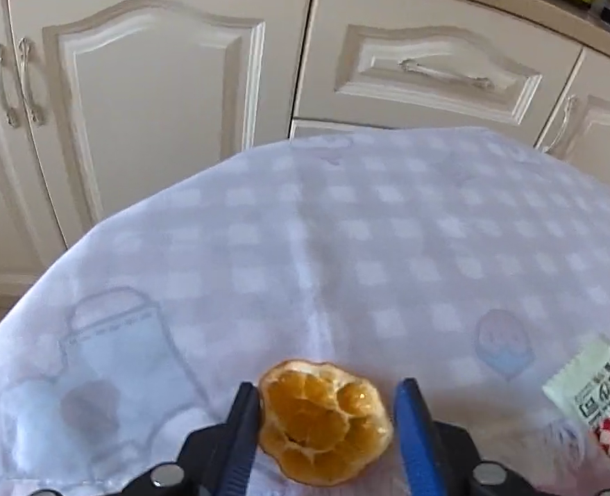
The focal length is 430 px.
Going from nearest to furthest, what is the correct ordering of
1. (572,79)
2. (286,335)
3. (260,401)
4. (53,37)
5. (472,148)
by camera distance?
1. (260,401)
2. (286,335)
3. (472,148)
4. (53,37)
5. (572,79)

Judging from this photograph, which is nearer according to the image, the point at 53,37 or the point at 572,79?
the point at 53,37

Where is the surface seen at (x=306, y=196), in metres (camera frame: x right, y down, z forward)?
(0.001, -0.024, 0.200)

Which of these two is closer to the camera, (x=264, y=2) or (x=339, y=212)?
(x=339, y=212)

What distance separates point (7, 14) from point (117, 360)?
0.572 m

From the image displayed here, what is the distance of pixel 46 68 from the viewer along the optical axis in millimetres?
486

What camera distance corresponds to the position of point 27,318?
137 millimetres

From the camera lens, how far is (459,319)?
0.161 metres

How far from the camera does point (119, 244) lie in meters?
0.166

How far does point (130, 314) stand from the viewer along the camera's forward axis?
144 mm

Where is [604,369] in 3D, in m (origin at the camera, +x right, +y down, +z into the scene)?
(0.099, 0.038, 0.112)

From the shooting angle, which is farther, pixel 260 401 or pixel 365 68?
pixel 365 68

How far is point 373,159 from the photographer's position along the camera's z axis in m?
0.229

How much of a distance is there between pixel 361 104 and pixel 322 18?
0.144 m

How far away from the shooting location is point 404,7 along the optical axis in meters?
0.477

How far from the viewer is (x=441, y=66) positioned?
1.775 ft

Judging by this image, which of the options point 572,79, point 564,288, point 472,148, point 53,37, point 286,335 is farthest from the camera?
point 572,79

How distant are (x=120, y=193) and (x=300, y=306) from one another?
2.001 feet

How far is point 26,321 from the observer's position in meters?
0.135

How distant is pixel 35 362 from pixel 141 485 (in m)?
0.083

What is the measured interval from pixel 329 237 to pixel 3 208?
2.462ft

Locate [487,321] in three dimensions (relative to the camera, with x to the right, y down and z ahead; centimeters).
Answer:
(7.5, 2.9, 16.3)

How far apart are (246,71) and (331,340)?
483 mm
